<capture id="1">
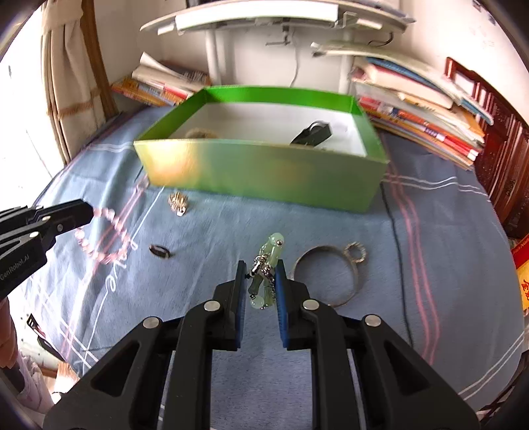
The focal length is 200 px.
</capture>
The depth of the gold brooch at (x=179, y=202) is 8.5 inches.
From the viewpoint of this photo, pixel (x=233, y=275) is 6.8 inches away.
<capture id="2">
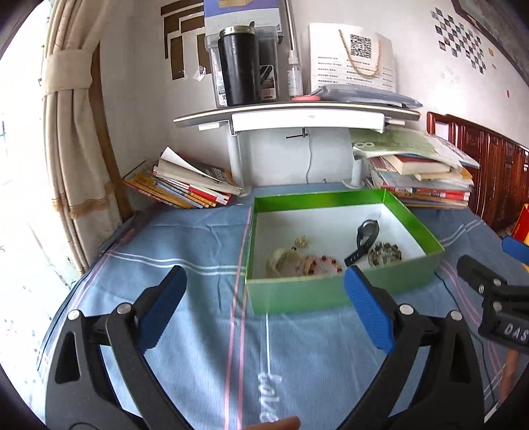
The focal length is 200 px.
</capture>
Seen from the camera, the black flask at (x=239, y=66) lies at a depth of 11.3 inches.
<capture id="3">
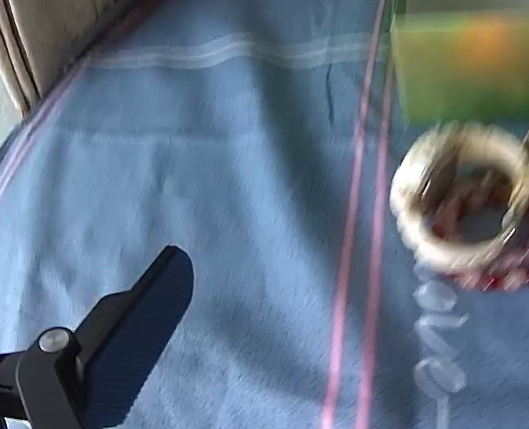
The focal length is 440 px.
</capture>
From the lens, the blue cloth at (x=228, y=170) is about 10.7 inches away.
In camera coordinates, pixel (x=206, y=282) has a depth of 9.1 inches.
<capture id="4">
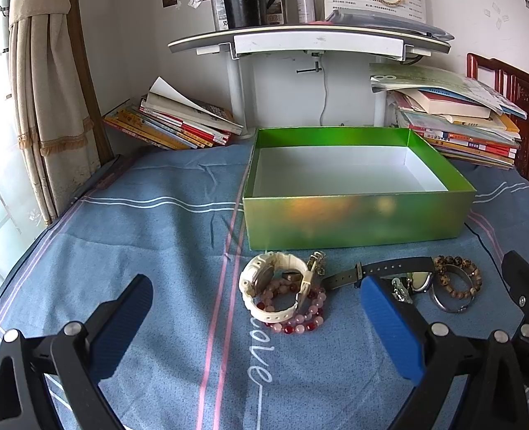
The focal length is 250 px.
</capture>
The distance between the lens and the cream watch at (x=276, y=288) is 9.4 inches.
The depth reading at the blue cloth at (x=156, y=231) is 13.0 inches.
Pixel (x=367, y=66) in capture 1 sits 10.0 inches from the camera.
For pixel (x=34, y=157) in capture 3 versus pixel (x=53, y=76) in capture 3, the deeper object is pixel (x=53, y=76) in capture 3.
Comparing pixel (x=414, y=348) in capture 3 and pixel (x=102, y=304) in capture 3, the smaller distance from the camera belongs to pixel (x=102, y=304) in capture 3.
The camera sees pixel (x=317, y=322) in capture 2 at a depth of 8.8 inches.
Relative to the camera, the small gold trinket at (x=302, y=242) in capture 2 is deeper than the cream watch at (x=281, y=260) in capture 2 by 2.7 inches.
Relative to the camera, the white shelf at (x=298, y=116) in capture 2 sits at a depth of 10.9 inches.
